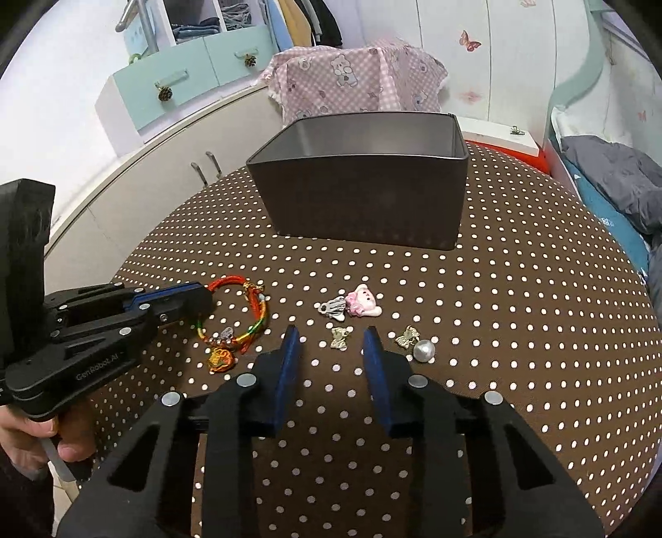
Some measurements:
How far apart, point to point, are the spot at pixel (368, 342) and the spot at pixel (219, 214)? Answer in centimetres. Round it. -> roughly 21 centimetres
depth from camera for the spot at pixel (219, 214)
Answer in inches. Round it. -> It's about 10 inches away.
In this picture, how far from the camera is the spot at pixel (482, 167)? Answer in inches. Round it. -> About 8 inches from the camera.
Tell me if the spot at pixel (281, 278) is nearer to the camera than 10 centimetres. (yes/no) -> no
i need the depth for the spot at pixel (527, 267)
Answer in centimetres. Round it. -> Depth: 14 centimetres.
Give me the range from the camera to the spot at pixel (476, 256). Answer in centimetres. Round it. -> Approximately 15 centimetres.
